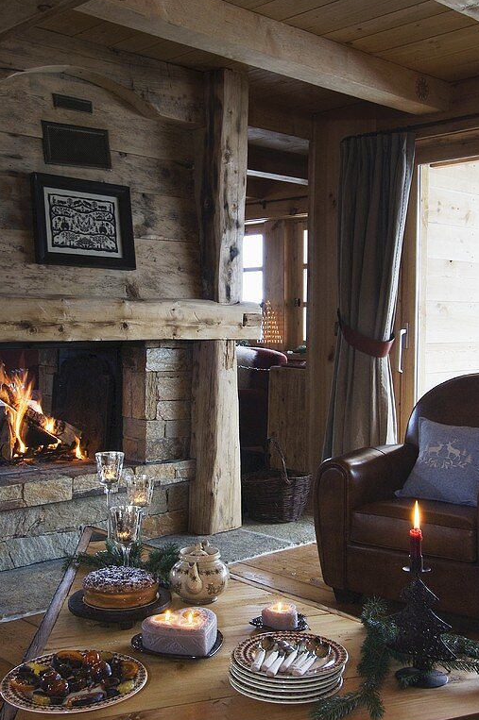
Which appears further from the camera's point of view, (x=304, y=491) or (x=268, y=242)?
(x=268, y=242)

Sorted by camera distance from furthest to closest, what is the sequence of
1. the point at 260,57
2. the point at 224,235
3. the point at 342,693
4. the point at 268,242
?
the point at 268,242, the point at 224,235, the point at 260,57, the point at 342,693

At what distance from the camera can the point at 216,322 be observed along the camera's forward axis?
14.6ft

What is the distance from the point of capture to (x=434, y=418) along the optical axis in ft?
12.5

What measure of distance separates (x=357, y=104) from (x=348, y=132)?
6.6 inches

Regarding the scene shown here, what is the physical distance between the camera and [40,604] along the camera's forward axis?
11.2 ft

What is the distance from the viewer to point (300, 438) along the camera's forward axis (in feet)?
17.5

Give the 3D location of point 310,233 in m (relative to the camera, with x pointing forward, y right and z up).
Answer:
(5.22, 0.43, 0.76)

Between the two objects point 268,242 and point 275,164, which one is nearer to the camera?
point 275,164

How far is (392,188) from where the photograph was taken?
4.70 m

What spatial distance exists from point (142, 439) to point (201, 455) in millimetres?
333

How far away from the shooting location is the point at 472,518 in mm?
3083

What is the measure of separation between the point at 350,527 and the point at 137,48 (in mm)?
2420

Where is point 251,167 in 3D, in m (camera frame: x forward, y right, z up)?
(6.09, 0.09, 1.35)

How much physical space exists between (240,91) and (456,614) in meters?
2.80

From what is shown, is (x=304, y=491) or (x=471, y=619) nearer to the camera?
(x=471, y=619)

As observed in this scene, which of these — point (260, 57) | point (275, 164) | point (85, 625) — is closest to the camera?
point (85, 625)

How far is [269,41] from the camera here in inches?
148

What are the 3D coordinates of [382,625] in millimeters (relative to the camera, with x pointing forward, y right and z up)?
(2027, 337, -627)

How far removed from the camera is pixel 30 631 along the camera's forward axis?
314 centimetres

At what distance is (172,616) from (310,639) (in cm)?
33

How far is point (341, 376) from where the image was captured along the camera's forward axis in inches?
192

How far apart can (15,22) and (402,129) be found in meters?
2.55
